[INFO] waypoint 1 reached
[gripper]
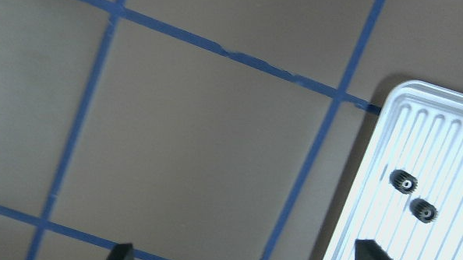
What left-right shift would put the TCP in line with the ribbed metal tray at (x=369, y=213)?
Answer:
156 mm to the right
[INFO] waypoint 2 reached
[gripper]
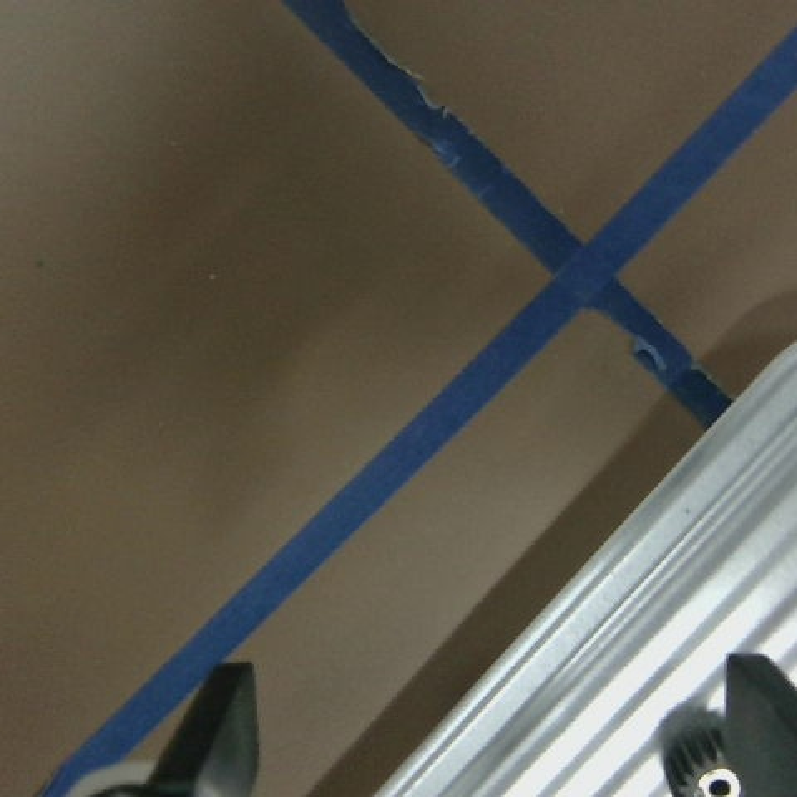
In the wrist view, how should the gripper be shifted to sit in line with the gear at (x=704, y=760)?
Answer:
52 mm to the right and 27 mm down
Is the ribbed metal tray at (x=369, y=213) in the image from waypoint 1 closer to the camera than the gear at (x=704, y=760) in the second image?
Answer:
No
